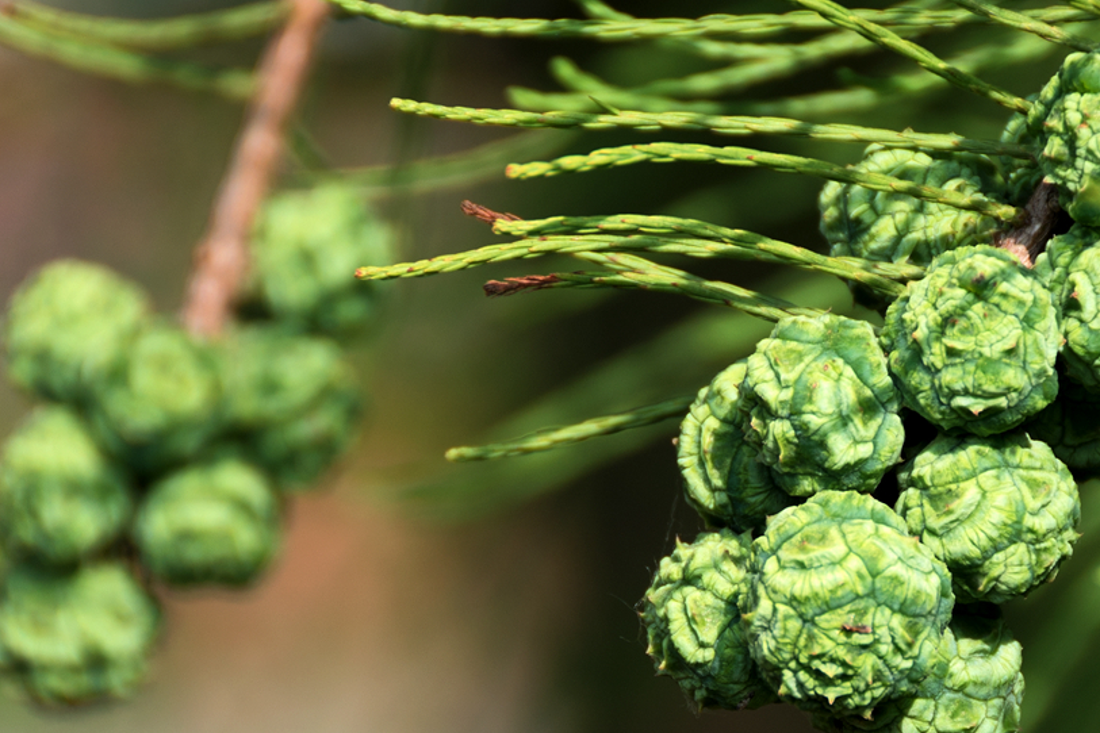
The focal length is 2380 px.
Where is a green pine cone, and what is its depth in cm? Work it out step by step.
Pixel: (844, 603)
Opposite edges: (840, 491), (847, 713)
Size in the image = sqrt((847 - 840)^2 + (713 - 491)^2) = 222 px
True size: about 2.2 cm
Distance = focal length * true size / size in the image = 2380 * 2.2 / 222 = 23.6 cm
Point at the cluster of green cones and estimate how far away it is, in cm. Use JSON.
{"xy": [1073, 332], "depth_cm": 24.0}
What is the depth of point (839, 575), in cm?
23.3
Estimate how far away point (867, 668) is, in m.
0.234
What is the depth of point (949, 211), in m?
0.257
